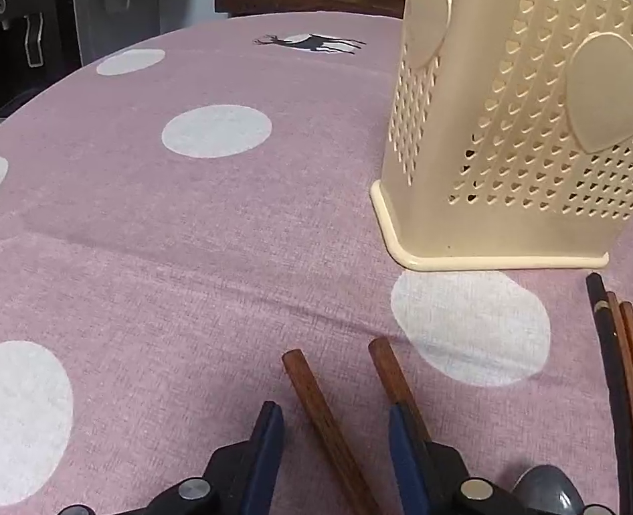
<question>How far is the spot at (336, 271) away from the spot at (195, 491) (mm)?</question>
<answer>112</answer>
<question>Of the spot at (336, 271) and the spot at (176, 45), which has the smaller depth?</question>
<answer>spot at (336, 271)</answer>
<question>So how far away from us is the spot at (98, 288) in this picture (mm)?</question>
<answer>156</answer>
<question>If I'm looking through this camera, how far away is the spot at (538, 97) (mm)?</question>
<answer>114</answer>
